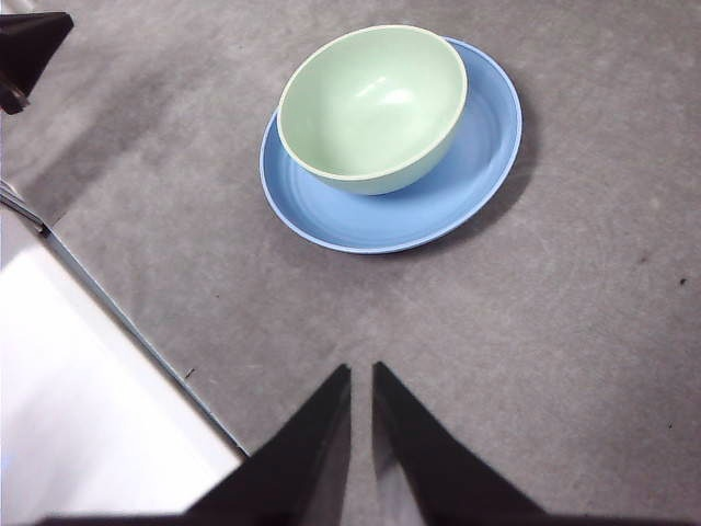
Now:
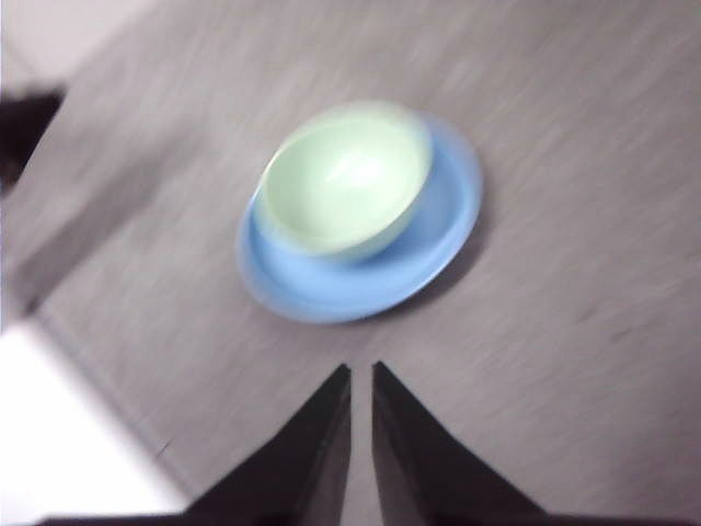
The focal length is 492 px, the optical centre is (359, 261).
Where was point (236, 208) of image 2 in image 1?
[254, 130]
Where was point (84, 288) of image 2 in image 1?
[95, 213]
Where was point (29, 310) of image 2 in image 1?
[37, 235]
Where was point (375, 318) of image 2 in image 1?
[406, 253]
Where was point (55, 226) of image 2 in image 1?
[61, 145]
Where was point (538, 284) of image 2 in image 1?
[591, 220]
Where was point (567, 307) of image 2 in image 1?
[623, 247]
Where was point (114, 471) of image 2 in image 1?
[134, 402]
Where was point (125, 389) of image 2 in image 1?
[142, 319]
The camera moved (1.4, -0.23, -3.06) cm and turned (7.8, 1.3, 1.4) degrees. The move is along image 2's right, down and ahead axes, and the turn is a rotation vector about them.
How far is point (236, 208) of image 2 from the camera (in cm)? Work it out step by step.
In image 1: (254, 130)
Lens distortion: small
Without the rotation = (254, 130) rotated by (-7.8, -1.3, -1.4) degrees = (243, 202)
Parallax in x = 243 − 236 = 7 px, too small to triangulate
Depth by eye ≈ 48.3 cm
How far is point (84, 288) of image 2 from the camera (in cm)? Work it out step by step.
In image 1: (95, 213)
Lens distortion: small
Without the rotation = (95, 213) rotated by (-7.8, -1.3, -1.4) degrees = (81, 287)
Parallax in x = 81 − 84 = -3 px, too small to triangulate
Depth by eye ≈ 47.4 cm
